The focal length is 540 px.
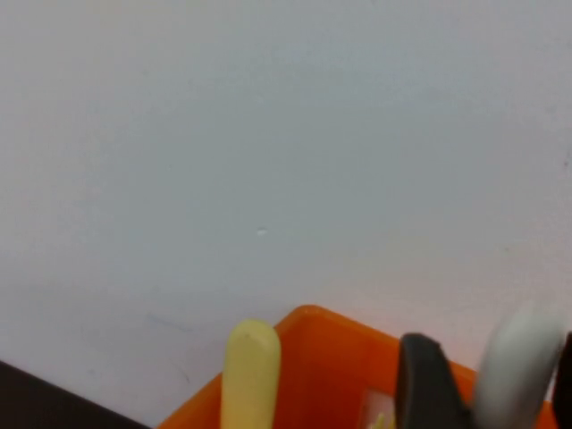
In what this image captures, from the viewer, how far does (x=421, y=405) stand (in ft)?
0.29

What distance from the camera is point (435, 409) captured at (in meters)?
0.09

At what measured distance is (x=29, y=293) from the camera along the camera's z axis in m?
0.43

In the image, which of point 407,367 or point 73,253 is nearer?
point 407,367

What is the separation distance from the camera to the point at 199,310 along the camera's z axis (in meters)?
0.37

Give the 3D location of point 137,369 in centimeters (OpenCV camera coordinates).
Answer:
(-11.0, 10.7, 40.7)

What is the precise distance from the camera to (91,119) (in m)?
0.34

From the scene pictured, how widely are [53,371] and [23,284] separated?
0.235ft

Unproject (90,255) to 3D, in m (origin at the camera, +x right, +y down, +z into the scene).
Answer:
(-0.136, 0.020, 0.382)

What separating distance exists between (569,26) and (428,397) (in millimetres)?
204

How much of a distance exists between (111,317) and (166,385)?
6.5cm

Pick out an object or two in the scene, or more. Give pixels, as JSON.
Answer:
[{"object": "pale-yellow handle", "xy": [252, 376]}]

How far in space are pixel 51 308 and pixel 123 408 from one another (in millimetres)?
102

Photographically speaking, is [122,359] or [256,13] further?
[122,359]

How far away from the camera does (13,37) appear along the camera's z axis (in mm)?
335

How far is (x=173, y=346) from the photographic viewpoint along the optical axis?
38.9 centimetres

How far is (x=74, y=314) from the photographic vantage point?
41.6 centimetres

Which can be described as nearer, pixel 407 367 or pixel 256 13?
pixel 407 367
